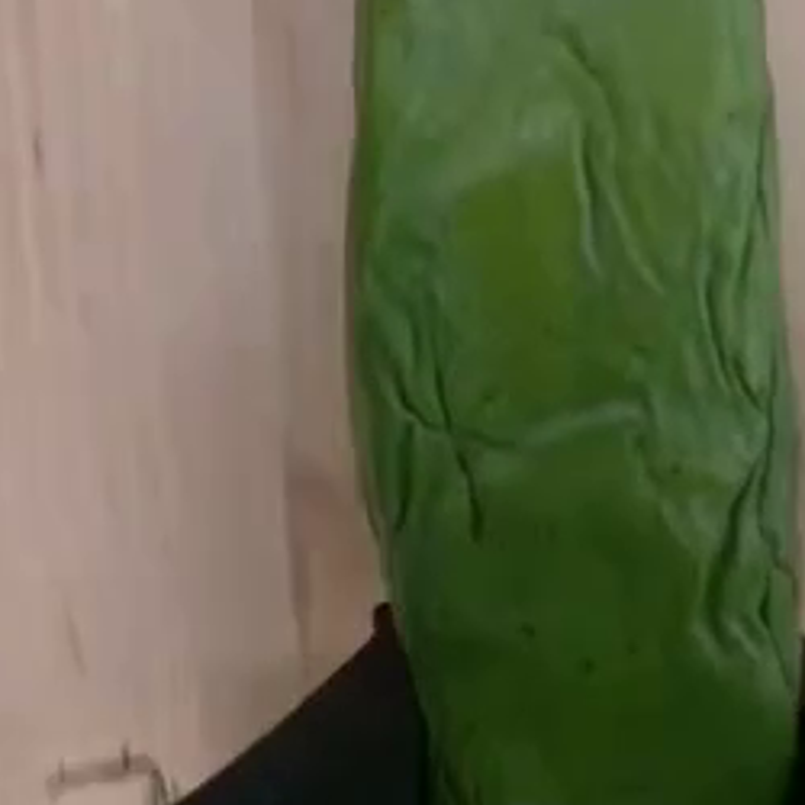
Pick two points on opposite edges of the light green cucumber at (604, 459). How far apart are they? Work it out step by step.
Physical span ≈ 3.3 cm
Opposite edges: (363, 464), (794, 456)
Span in the image = √((794 − 363)² + (464 − 456)²) = 431 px
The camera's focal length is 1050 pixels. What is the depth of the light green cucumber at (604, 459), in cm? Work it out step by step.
Depth = focal length × physical span / span in the image = 1050 × 3.3 / 431 = 8.0 cm
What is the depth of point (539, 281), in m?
0.08
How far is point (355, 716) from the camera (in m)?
0.08
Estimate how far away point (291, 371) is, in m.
0.12
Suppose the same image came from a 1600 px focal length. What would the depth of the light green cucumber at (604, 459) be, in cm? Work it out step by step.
Depth = focal length × physical span / span in the image = 1600 × 3.3 / 431 = 12.3 cm
